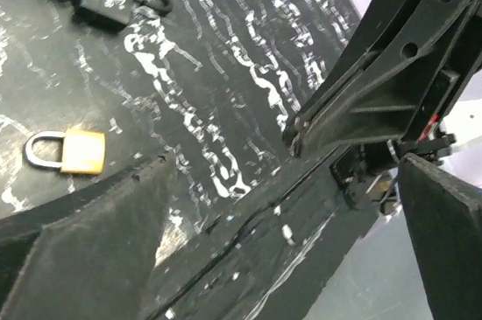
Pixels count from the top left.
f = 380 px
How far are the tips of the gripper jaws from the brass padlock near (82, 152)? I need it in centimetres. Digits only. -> 24.0
